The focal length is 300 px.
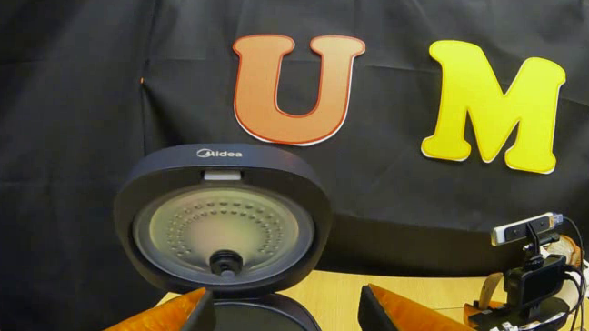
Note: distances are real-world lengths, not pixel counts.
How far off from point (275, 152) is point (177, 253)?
0.605 ft

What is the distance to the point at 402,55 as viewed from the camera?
0.552 m

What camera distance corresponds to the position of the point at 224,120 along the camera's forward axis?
69.3 cm

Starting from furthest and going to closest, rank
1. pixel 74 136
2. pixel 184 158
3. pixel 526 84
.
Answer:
pixel 74 136
pixel 526 84
pixel 184 158

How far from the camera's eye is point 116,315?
695 millimetres

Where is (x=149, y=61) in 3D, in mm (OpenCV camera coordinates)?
(-421, -350, 719)

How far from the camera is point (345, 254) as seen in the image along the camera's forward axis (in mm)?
656

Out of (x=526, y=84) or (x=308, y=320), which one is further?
(x=526, y=84)

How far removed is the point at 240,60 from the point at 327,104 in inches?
10.40

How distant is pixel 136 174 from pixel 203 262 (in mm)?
166

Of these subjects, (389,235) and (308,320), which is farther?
(389,235)

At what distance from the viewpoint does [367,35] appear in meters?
0.579

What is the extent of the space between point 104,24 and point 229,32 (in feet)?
1.223

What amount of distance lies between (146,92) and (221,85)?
240mm

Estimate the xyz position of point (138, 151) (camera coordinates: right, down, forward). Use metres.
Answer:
(-0.451, -0.050, 0.750)

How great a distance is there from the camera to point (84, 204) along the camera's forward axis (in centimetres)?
62.5

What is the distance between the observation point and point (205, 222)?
0.286m

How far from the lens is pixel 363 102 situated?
1.966 ft

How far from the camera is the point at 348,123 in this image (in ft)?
2.010

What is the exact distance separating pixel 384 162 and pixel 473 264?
1.260 ft

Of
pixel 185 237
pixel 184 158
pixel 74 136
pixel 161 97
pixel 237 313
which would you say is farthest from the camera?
pixel 161 97

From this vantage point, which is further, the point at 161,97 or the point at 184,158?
the point at 161,97

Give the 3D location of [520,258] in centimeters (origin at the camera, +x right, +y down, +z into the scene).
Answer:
(58.9, 26.7, 54.2)
